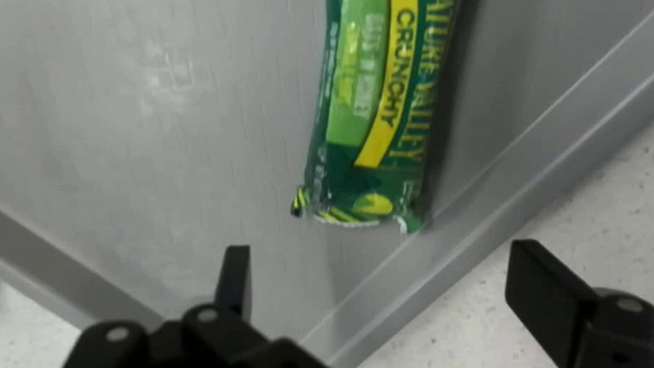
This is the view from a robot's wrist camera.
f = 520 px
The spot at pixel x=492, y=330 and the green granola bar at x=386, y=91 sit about 13.0 cm from each other.
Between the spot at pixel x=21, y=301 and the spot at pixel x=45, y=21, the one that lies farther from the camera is the spot at pixel x=21, y=301.
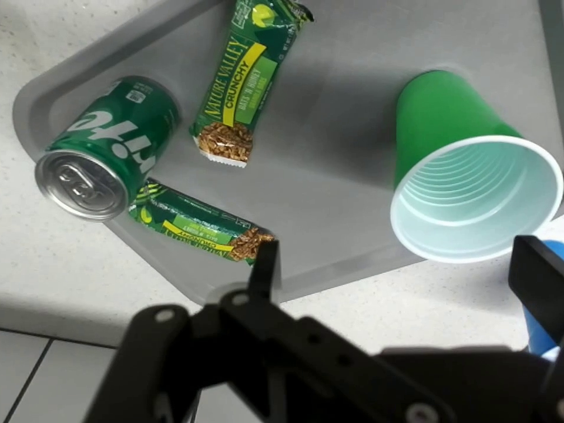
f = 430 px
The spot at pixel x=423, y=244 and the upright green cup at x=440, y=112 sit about 8.2 cm from each other.
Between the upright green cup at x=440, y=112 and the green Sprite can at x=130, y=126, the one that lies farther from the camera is the green Sprite can.
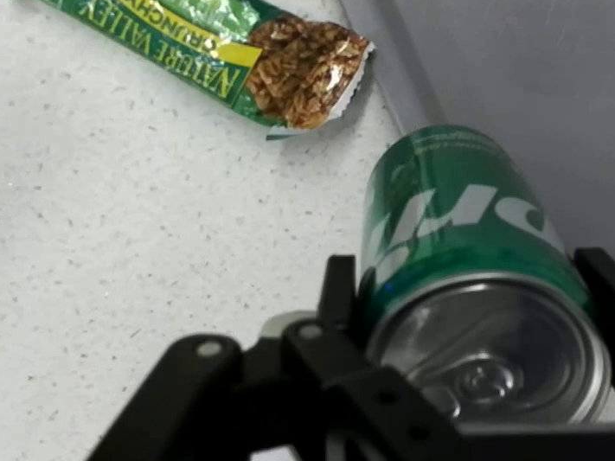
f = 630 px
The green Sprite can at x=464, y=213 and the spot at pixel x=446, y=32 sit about 12.8 cm from each other.
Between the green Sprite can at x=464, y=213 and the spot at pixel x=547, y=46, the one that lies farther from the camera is the spot at pixel x=547, y=46.
